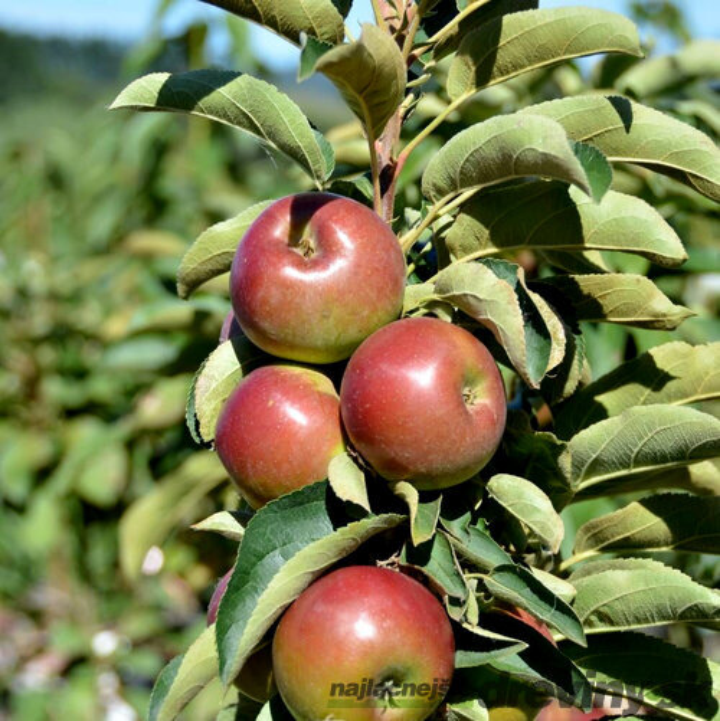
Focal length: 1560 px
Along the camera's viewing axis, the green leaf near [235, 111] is 66.6 cm out.
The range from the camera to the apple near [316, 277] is 63.1 cm.
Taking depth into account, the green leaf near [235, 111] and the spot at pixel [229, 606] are 21.1 cm apart.
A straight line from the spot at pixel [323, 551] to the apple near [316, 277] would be 11.1 cm long.
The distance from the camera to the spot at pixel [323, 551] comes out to 60.4 cm.
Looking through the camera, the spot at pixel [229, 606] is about 60.2 cm away.
